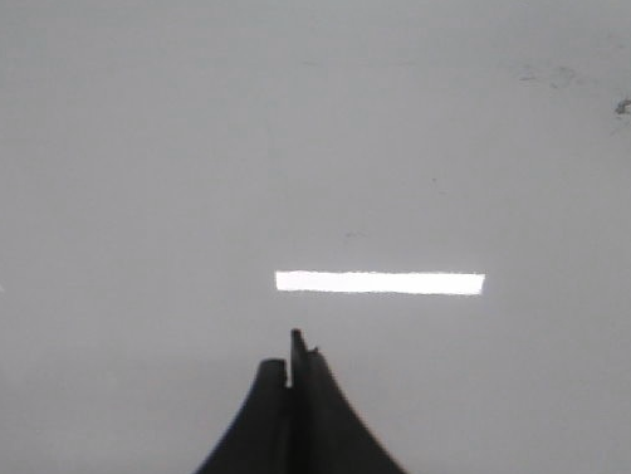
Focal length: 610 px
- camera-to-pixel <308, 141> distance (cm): 34
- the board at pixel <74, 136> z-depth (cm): 35
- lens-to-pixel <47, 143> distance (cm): 35
